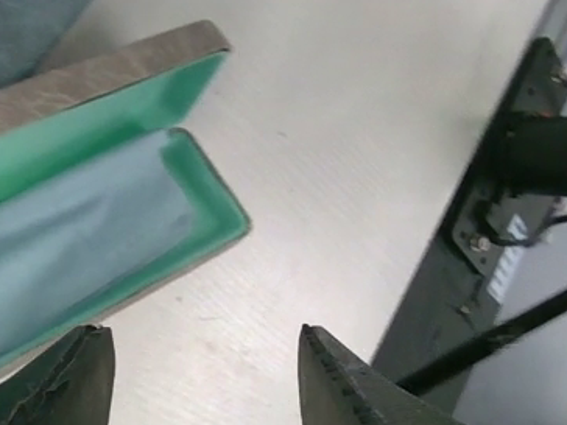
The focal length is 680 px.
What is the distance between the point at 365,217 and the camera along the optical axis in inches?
17.94

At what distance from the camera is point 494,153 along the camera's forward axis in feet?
1.806

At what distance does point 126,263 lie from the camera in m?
0.309

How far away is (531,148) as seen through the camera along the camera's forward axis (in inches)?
21.14

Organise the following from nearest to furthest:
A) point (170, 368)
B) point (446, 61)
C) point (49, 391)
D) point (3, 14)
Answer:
point (49, 391)
point (3, 14)
point (170, 368)
point (446, 61)

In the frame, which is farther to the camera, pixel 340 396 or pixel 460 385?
pixel 460 385

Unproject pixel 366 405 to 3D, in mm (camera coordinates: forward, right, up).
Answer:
(96, 11, -27)

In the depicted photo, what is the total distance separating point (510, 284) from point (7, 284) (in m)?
0.425

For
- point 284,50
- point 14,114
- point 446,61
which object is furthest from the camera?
point 446,61

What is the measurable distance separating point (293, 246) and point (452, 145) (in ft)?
0.554

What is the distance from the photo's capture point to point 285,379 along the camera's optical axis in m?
0.417

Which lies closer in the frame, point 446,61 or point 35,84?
point 35,84

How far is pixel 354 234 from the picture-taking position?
44.9cm

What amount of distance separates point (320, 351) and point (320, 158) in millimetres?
307

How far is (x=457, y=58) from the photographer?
51.3 cm

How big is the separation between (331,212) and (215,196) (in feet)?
0.374

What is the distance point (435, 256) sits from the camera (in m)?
0.507

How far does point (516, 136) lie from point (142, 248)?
1.130ft

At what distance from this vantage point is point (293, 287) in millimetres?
416

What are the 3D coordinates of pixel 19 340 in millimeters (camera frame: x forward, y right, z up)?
(265, -111, -52)

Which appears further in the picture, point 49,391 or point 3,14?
point 3,14

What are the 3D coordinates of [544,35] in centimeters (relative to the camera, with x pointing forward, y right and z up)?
(59.5, 20.9, 14.6)

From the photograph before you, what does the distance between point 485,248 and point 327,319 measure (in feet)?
0.562
